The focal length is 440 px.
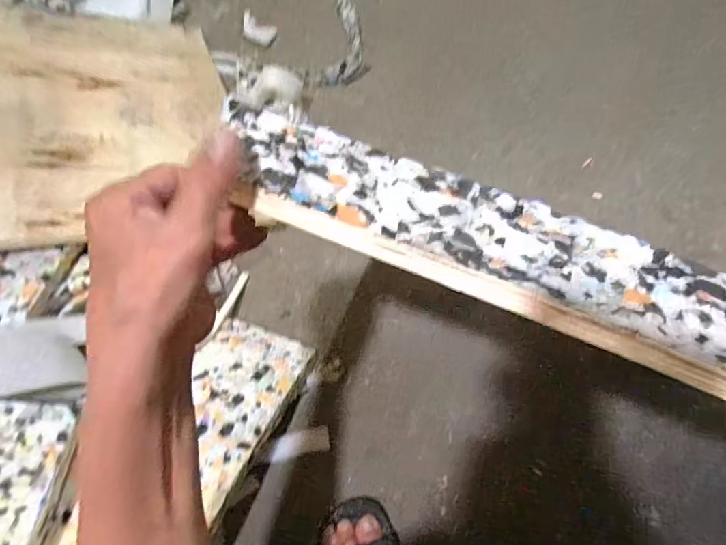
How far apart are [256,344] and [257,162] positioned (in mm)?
417

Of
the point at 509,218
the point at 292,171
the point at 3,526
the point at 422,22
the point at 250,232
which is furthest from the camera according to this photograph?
the point at 422,22

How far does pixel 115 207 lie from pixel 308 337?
453 mm

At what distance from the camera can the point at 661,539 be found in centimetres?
52.9

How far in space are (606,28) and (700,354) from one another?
0.903 metres

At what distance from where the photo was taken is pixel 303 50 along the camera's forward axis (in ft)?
2.933

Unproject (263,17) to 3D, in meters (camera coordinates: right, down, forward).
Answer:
(-0.202, -0.528, 0.944)

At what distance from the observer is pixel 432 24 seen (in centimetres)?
91.2

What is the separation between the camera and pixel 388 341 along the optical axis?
65.3 centimetres

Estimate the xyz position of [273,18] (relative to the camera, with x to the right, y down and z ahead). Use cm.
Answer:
(-18.2, -52.9, 94.6)

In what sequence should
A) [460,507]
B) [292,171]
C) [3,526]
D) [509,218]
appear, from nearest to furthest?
[509,218] → [292,171] → [3,526] → [460,507]

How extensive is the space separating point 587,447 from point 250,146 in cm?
58.9

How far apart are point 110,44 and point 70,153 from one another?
27.9 cm

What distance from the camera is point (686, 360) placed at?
0.661ft

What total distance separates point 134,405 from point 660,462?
0.632 metres

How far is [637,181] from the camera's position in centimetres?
71.7

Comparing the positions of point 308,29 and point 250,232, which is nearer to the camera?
point 250,232

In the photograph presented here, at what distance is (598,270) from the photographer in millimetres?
206

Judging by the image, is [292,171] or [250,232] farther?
[250,232]

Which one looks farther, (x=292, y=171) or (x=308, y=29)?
(x=308, y=29)

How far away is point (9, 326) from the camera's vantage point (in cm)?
55.2

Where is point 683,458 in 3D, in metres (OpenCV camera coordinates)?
(0.423, 0.246, 0.551)

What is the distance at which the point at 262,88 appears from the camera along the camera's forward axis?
0.776m
